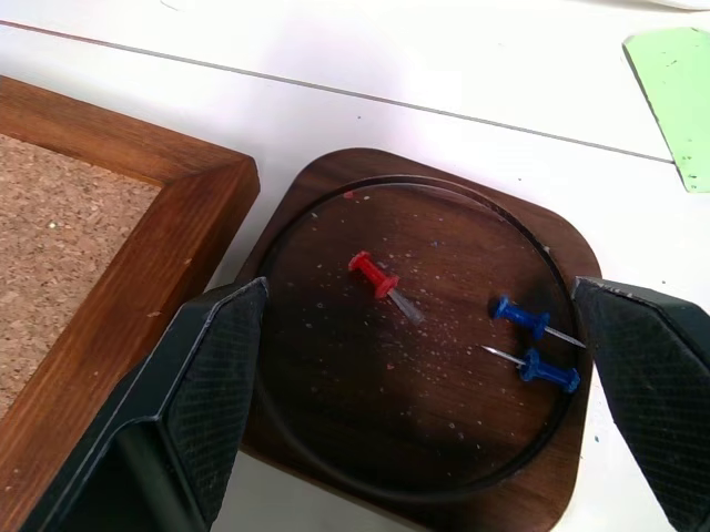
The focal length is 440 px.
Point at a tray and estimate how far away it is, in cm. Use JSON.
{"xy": [334, 200], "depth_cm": 13.0}
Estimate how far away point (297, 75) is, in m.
0.17
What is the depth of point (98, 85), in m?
0.15
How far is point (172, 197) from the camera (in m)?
0.12
